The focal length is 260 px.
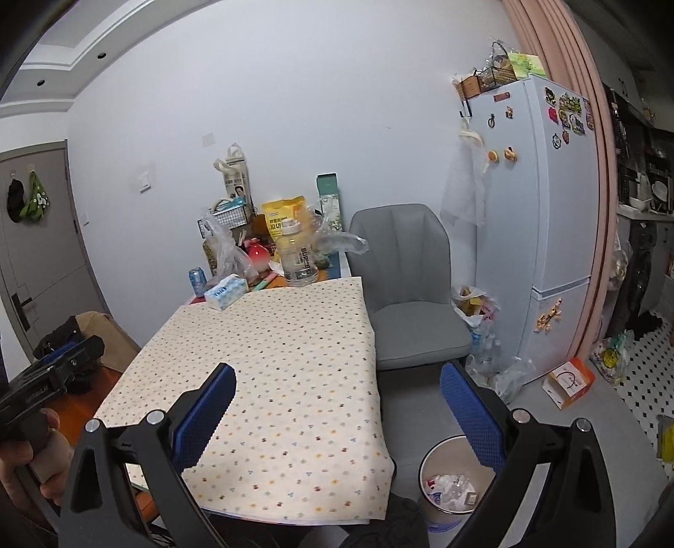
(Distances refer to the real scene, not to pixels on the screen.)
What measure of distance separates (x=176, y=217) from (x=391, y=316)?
49.75 inches

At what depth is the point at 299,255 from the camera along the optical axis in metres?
0.822

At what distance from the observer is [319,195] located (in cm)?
113.3

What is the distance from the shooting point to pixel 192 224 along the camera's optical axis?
123.2 centimetres

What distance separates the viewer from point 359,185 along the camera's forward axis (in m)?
1.177

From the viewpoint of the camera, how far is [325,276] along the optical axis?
3.040ft

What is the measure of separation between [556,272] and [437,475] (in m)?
0.902

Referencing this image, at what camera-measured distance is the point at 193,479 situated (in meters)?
0.274

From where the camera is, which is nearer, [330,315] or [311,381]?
[311,381]

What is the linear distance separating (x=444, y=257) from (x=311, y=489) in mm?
1062

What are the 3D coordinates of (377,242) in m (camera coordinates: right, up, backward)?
(0.185, 0.219, -1.182)

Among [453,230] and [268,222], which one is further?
[453,230]

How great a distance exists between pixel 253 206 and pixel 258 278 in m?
0.441

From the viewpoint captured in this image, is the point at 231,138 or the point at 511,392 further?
the point at 231,138

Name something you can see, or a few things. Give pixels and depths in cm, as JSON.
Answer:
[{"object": "round trash bin", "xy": [453, 485], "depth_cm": 60.1}, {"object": "white fridge", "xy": [544, 219], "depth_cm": 70.7}, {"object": "grey chair", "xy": [405, 287], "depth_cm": 122.6}]

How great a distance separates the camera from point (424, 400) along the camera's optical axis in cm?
117.4

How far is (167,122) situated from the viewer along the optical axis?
976 millimetres

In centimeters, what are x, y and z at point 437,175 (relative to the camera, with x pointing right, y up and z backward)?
(50.3, 57.3, -114.7)
